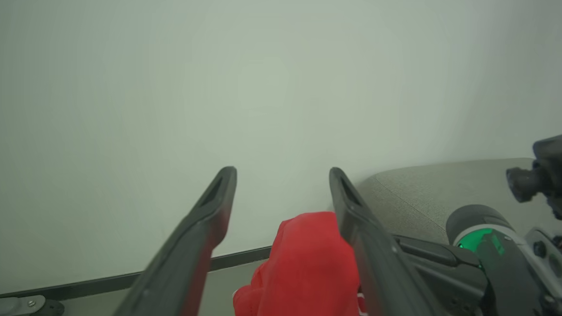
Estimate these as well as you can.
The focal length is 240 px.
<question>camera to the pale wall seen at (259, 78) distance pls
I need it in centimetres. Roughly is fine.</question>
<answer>50cm.</answer>
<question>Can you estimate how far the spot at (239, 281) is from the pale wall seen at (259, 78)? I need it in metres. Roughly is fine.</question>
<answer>It's about 0.54m.</answer>
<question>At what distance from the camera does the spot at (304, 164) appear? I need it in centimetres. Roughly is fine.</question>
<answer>64cm, roughly.</answer>
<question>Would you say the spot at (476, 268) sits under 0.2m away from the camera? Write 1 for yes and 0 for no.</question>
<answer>1</answer>
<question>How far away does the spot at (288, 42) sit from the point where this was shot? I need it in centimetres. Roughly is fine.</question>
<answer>Its depth is about 49cm.</answer>
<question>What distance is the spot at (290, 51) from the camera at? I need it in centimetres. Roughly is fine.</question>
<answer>Roughly 50cm.</answer>
